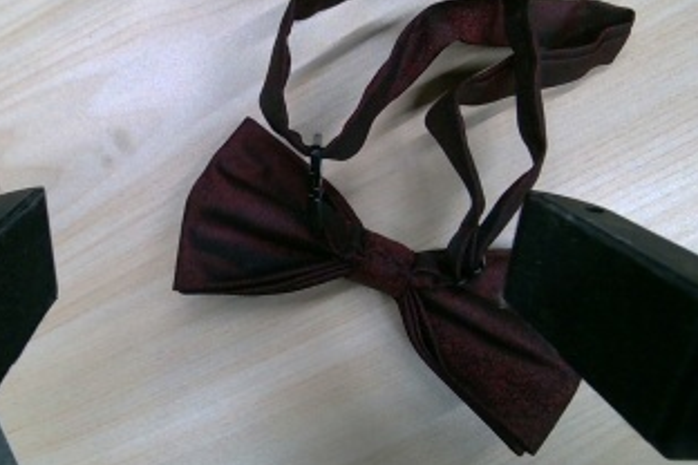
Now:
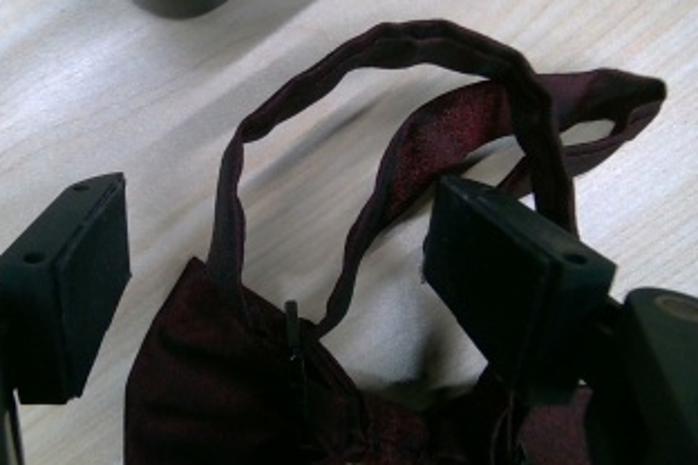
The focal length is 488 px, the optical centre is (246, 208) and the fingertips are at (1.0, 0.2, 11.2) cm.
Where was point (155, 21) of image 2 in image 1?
out of view
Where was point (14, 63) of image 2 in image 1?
out of view
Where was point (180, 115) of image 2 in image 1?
[254, 13]
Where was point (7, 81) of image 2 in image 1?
out of view
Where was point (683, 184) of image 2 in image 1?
[656, 105]
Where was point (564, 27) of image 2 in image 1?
out of view
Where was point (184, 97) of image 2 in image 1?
[259, 0]
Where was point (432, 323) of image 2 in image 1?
[428, 200]
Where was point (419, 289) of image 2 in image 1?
[420, 169]
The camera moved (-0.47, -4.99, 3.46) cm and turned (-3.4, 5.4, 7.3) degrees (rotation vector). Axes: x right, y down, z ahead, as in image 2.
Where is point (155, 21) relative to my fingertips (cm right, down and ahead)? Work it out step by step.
In image 1: out of view, so can't triangulate
Depth by eye ≈ 12.2 cm
Right of the camera = (x - centre x) × depth / focal length = (155 - 246) × 12.2 / 488 = -2.3 cm
Down from the camera = (y - centre y) × depth / focal length = (21 - 208) × 12.2 / 488 = -4.7 cm
From the fingertips = (right, down, depth) - fingertips = (-2.3, -4.7, 12.2) - (1.0, 0.2, 11.2) = (-3.3, -4.9, 1.0) cm
Is that point where the fingertips would close? no
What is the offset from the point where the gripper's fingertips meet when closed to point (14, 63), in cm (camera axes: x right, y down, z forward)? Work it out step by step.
In image 1: out of view, so can't triangulate
Depth by eye ≈ 12.3 cm
Right of the camera = (x - centre x) × depth / focal length = (14 - 246) × 12.3 / 488 = -5.8 cm
Down from the camera = (y - centre y) × depth / focal length = (63 - 208) × 12.3 / 488 = -3.7 cm
From the fingertips = (right, down, depth) - fingertips = (-5.8, -3.7, 12.3) - (1.0, 0.2, 11.2) = (-6.8, -3.9, 1.1) cm
Is that point where the fingertips would close? no
